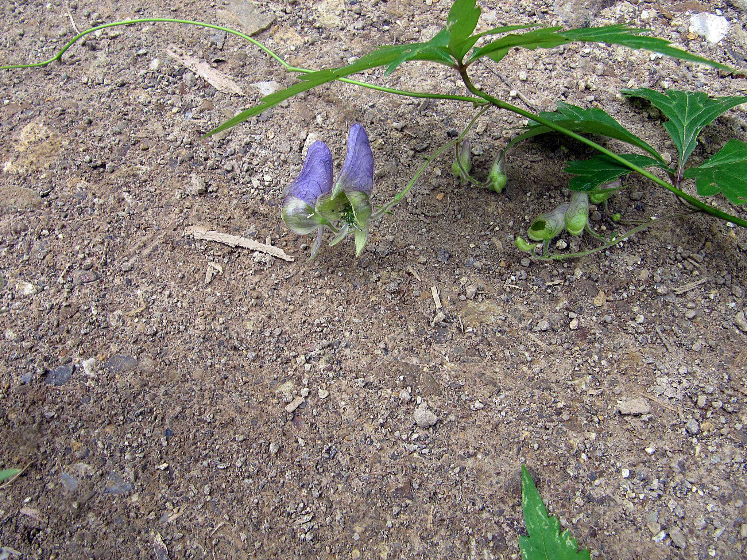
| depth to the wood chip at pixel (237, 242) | 8.4 in |
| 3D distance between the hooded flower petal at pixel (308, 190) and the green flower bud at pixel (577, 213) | 3.0 in |
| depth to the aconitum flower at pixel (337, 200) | 7.8 in |
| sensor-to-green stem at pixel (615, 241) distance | 8.0 in |
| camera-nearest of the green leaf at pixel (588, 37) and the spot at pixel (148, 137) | the green leaf at pixel (588, 37) |
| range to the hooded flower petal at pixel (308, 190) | 7.8 in |
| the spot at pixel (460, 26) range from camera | 7.1 in |
